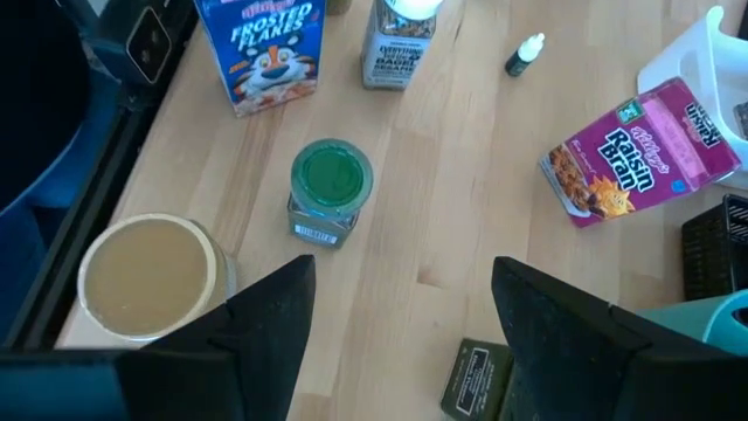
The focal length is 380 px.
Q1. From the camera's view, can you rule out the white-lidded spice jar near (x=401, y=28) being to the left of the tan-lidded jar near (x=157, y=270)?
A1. yes

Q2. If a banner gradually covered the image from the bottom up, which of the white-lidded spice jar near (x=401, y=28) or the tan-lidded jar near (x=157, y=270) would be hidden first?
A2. the tan-lidded jar

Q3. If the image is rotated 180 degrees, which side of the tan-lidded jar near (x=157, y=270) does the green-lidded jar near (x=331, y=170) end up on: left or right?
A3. left

